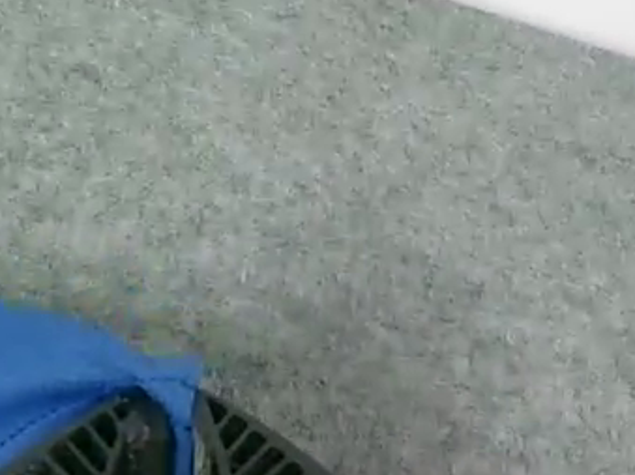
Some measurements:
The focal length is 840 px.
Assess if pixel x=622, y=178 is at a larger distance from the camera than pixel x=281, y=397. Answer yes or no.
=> Yes.
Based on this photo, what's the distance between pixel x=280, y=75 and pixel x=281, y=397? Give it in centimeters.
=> 13.3 cm.
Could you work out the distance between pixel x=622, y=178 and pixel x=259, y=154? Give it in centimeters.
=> 16.8 cm.
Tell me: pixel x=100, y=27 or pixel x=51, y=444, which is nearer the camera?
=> Pixel x=51, y=444.
